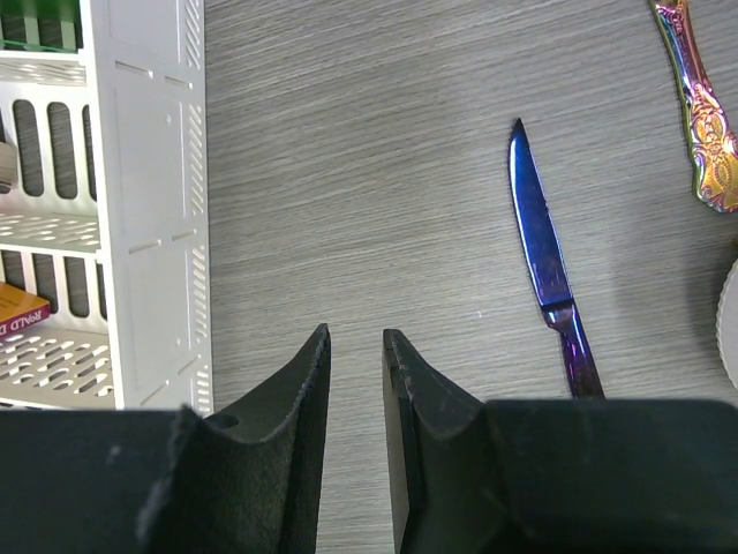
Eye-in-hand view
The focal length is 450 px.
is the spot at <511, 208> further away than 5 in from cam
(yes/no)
yes

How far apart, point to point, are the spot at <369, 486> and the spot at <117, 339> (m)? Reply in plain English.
The spot at <369, 486> and the spot at <117, 339> sit about 0.194 m from each other.

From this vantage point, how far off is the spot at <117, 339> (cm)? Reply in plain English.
The spot at <117, 339> has a depth from the camera of 20.6 cm.

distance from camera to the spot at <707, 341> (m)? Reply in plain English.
In this image, the depth of the spot at <707, 341> is roughly 0.254 m.

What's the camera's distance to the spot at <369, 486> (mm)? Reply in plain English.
The camera sees the spot at <369, 486> at a depth of 312 mm.

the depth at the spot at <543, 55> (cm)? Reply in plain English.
Looking through the camera, the spot at <543, 55> is about 23.1 cm away.

